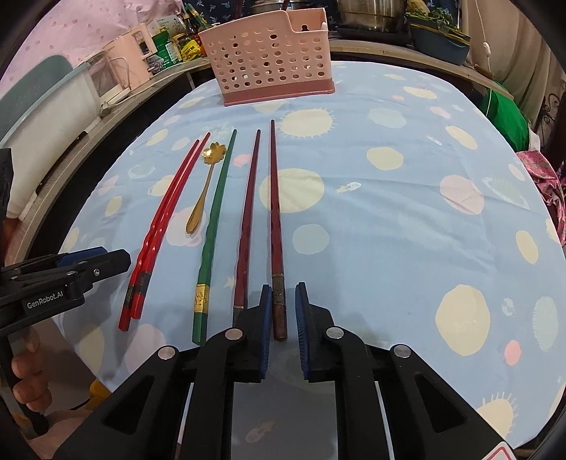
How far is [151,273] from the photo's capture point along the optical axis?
0.155 metres

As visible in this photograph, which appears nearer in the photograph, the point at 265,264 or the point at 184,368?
the point at 184,368

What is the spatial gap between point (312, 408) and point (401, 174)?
0.604 feet

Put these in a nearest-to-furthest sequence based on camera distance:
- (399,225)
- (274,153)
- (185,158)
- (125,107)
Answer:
(399,225) → (274,153) → (185,158) → (125,107)

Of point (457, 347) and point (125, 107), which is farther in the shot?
point (125, 107)

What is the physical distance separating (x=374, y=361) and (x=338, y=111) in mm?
264

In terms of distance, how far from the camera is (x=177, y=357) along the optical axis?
0.062 m

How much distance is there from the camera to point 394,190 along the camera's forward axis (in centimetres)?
15.7

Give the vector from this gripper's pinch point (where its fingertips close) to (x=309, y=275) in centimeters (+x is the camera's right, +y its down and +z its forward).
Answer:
(1.4, -1.3, 0.5)

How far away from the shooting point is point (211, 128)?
0.884ft

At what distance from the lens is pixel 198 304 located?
0.130 metres

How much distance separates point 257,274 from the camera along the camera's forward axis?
141mm

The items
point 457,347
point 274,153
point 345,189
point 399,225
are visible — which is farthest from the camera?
point 274,153

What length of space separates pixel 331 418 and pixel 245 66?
1.309ft

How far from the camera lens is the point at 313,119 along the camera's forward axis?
23.1 cm

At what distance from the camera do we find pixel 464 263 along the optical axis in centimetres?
11.4

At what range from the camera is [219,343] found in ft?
0.231

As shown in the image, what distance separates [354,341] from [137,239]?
0.207m

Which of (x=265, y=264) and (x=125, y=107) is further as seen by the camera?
(x=125, y=107)

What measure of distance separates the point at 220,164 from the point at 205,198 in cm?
4.9

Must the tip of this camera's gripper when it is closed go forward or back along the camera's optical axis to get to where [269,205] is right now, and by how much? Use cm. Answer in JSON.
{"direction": "forward", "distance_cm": 4.2}

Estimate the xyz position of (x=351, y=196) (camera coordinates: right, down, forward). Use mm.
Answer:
(51, -31, 161)

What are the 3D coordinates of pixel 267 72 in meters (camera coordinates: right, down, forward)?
(-0.026, -0.248, 0.261)

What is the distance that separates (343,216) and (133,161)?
33.7 centimetres

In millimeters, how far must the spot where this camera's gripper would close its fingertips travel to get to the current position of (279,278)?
13

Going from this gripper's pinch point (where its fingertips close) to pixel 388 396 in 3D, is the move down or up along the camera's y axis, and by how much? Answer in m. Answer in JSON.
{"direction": "down", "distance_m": 0.018}

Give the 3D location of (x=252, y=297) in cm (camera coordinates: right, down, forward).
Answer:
(-2.0, 3.7, 13.3)
